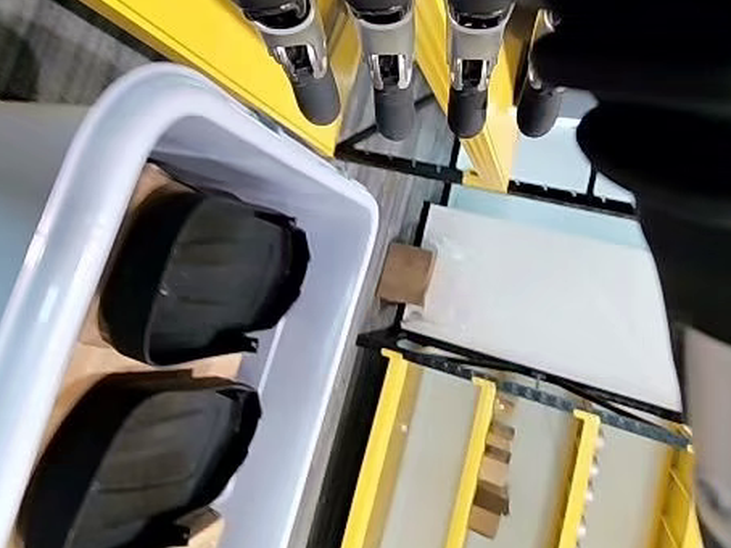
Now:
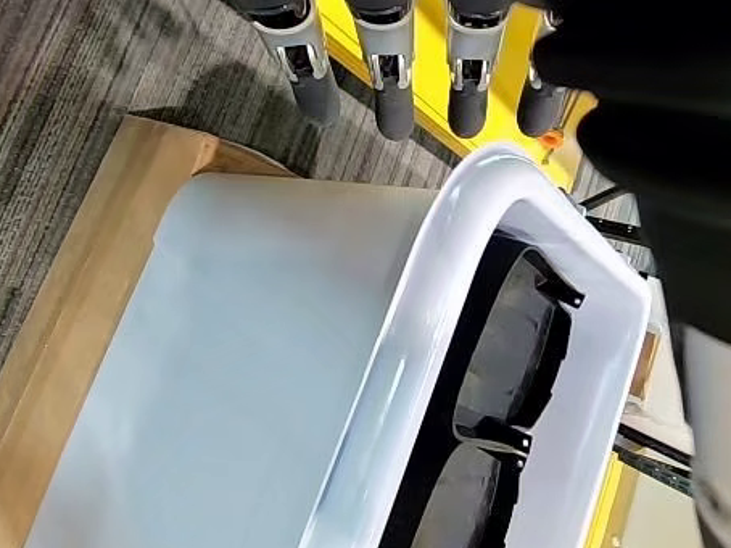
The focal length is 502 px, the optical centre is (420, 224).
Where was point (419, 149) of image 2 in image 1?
hidden
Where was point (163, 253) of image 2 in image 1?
out of view
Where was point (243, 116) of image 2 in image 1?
out of view
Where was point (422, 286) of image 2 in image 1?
[85, 187]
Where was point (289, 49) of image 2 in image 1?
on the gripper
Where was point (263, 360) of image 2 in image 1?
out of view
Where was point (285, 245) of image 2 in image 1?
out of view
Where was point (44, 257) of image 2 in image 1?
out of view
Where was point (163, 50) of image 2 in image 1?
out of view
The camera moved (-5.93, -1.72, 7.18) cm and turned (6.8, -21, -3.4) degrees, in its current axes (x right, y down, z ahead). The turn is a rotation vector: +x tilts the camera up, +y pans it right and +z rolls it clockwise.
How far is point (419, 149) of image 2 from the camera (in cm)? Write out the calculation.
Match in image 1: hidden, so can't triangulate
Depth by eye ≈ 79.4 cm
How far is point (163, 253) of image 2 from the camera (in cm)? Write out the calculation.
Match in image 1: out of view, so can't triangulate
Depth by eye ≈ 36.8 cm
